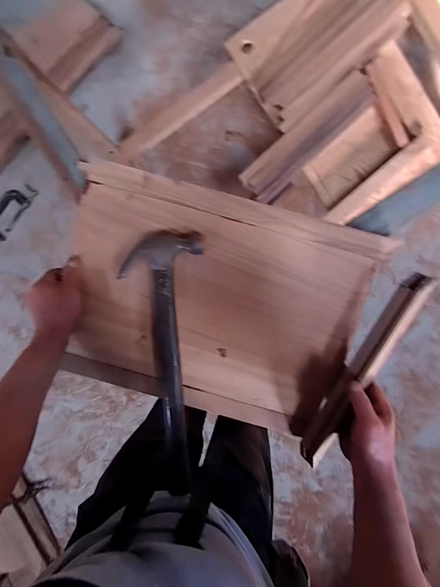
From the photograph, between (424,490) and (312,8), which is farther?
(424,490)

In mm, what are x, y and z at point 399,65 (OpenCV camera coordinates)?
(547, -695, 842)

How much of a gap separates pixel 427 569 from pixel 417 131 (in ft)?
5.624

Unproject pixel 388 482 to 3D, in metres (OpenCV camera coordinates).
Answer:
(0.210, 0.234, 0.342)

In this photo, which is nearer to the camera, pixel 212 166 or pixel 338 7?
pixel 338 7

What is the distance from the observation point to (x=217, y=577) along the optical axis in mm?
258

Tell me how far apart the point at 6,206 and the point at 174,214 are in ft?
3.841

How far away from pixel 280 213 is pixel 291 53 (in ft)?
2.653

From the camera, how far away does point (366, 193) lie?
879 millimetres

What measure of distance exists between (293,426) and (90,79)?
4.682ft

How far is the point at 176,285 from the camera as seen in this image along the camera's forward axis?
1.408 feet

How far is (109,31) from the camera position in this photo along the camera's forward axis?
1111 mm

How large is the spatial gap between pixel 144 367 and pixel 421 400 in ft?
4.047

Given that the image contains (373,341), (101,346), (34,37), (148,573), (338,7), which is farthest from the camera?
(34,37)

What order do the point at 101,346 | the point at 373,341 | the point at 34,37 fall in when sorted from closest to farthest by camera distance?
the point at 373,341 < the point at 101,346 < the point at 34,37

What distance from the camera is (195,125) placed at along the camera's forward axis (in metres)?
1.070

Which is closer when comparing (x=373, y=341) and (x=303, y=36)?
(x=373, y=341)

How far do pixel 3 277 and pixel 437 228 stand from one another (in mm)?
1866

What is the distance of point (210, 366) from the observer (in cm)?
44.7

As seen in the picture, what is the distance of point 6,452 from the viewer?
0.311m

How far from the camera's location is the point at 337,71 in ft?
2.777

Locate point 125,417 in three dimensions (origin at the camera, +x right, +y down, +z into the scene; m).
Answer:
(-0.425, 0.561, 1.243)

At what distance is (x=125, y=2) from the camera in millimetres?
1101
